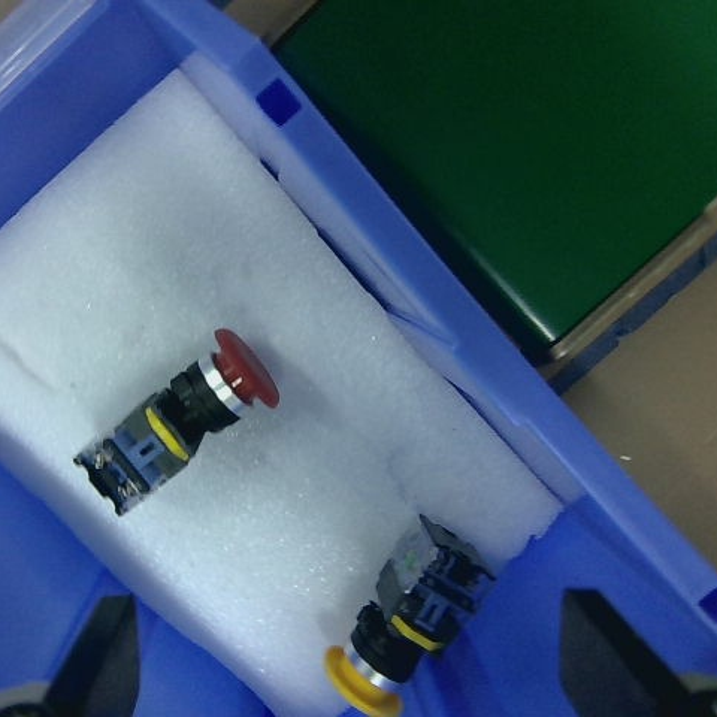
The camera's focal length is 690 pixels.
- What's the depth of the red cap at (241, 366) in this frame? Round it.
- Its depth is about 0.26 metres.
